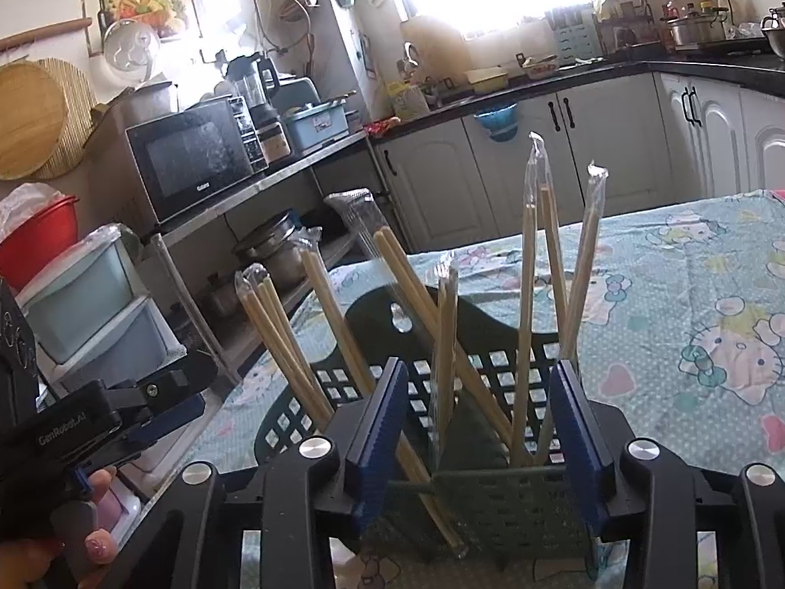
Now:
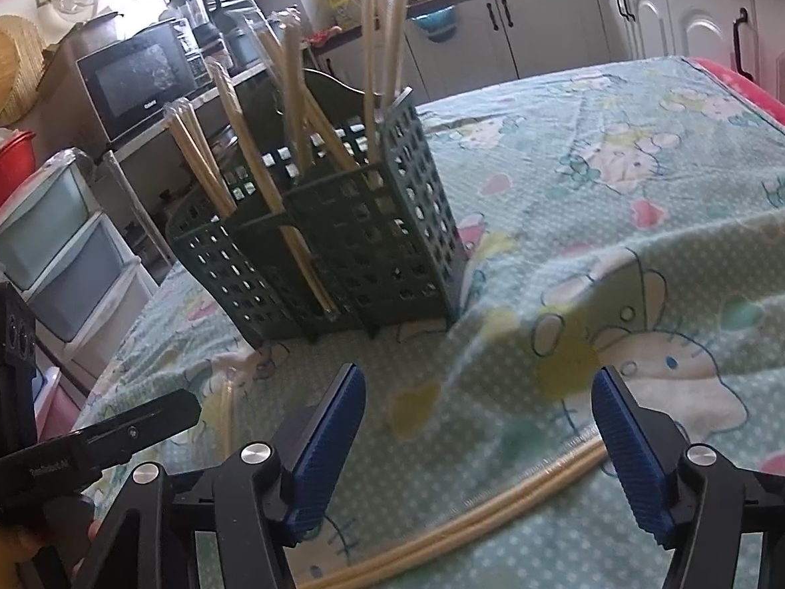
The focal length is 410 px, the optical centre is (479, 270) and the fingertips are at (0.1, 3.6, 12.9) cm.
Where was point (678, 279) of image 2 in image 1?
out of view
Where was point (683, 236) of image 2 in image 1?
out of view
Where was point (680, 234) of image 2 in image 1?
out of view
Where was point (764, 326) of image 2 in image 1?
out of view
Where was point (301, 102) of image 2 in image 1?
[449, 359]
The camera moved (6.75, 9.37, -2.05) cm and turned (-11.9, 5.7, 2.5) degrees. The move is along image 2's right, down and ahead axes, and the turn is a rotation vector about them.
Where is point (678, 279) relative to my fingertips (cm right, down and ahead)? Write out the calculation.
Same point in image 1: out of view, so can't triangulate
Estimated depth ≈ 20.3 cm
Right of the camera ≈ 10.7 cm
Down from the camera ≈ 0.5 cm
Offset = (right, down, depth) − fingertips = (10.7, 0.5, 20.3) − (0.1, 3.6, 12.9) = (10.6, -3.1, 7.4) cm
Is that point where the fingertips would close? no
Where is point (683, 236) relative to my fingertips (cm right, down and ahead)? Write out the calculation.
Same point in image 1: out of view, so can't triangulate
Estimated depth ≈ 20.7 cm
Right of the camera ≈ 11.3 cm
Down from the camera ≈ -1.9 cm
Offset = (right, down, depth) − fingertips = (11.3, -1.9, 20.7) − (0.1, 3.6, 12.9) = (11.2, -5.5, 7.8) cm
Is that point where the fingertips would close? no
